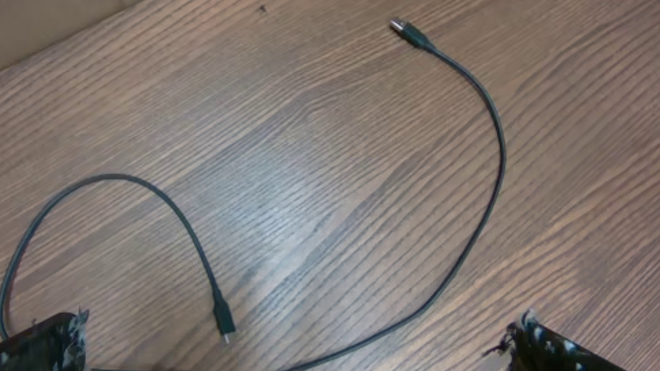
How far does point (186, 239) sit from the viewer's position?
0.35 meters

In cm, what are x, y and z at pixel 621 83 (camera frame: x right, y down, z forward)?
(29.4, -10.3, 46.1)

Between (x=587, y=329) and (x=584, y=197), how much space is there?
0.12m

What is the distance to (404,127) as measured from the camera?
16.06 inches

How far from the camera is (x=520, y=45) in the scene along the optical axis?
45.1 cm

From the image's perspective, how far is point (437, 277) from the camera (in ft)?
1.25

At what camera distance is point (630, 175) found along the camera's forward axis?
438mm

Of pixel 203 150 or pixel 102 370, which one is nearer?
pixel 102 370

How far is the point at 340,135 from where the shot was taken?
39.5 cm

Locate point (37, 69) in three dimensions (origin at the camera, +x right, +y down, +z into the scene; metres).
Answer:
(-0.250, -0.099, 0.360)

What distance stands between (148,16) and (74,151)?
0.454 ft

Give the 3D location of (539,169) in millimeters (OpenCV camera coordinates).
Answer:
(195, -15, 422)

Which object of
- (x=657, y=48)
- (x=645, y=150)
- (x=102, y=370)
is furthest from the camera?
(x=657, y=48)

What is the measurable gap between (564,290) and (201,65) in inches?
14.85

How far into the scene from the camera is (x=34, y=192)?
0.34 metres

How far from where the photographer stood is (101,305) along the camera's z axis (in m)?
0.33

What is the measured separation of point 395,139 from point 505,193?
0.11 metres

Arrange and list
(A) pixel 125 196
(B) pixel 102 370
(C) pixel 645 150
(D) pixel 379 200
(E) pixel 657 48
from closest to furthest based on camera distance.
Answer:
(B) pixel 102 370, (A) pixel 125 196, (D) pixel 379 200, (C) pixel 645 150, (E) pixel 657 48

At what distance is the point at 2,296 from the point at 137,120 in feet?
0.56

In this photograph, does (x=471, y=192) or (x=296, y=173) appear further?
(x=471, y=192)

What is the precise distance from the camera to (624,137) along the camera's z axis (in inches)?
17.58

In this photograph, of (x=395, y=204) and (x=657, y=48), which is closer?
(x=395, y=204)

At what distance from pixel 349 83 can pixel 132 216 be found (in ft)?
0.73
